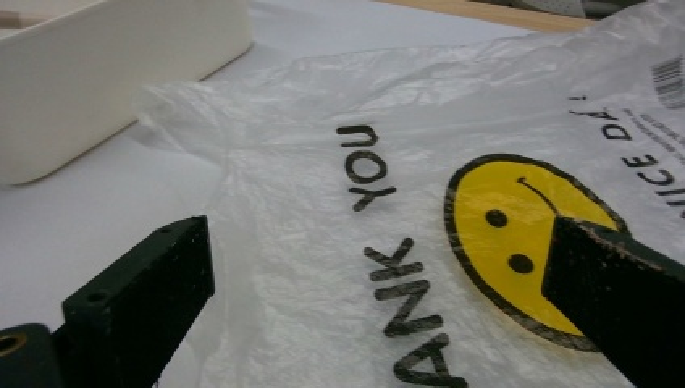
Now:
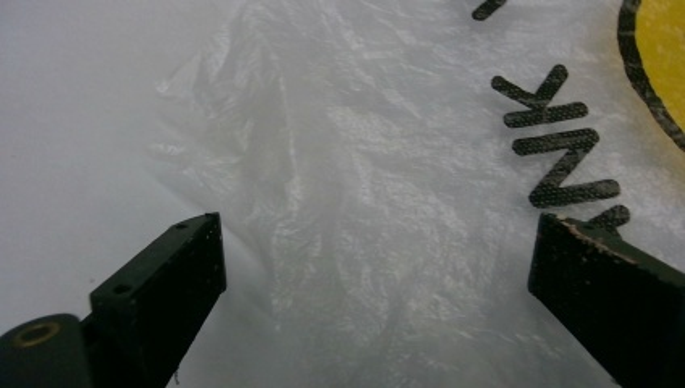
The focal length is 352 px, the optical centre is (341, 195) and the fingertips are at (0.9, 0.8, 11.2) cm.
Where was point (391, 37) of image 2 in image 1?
[300, 225]
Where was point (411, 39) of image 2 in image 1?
[313, 225]
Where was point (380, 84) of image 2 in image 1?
[289, 257]
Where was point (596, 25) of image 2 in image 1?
[430, 212]
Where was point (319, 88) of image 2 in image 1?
[249, 263]
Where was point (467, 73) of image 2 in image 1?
[348, 246]
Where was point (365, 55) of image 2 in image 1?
[281, 238]
